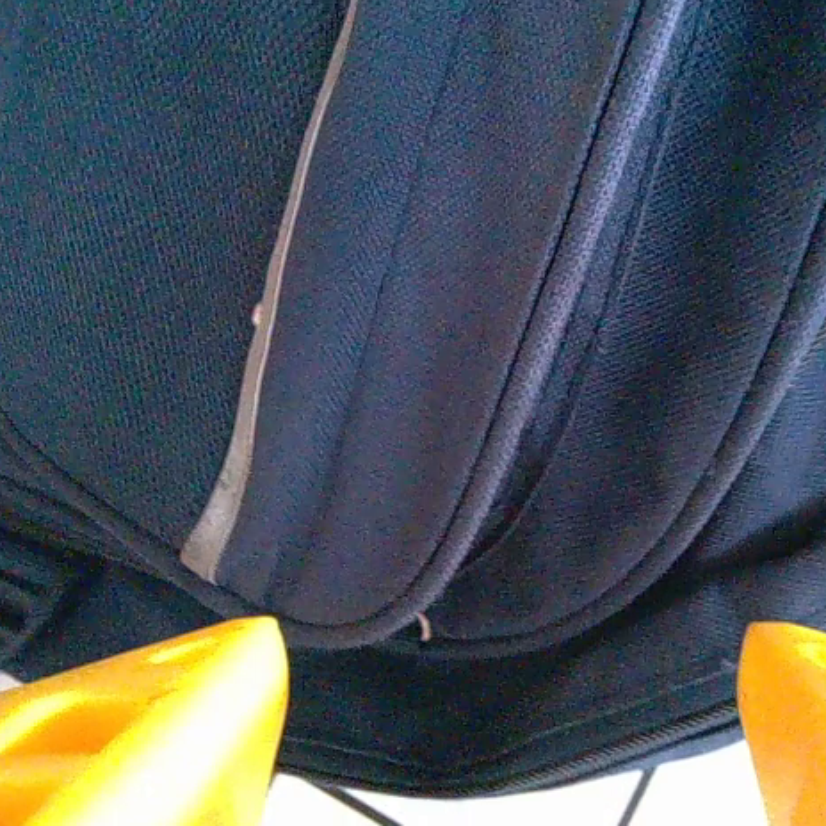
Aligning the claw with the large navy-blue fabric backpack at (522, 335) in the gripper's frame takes 0.002 m right and 0.031 m up.
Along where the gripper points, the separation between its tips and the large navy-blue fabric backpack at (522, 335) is 0.038 m.
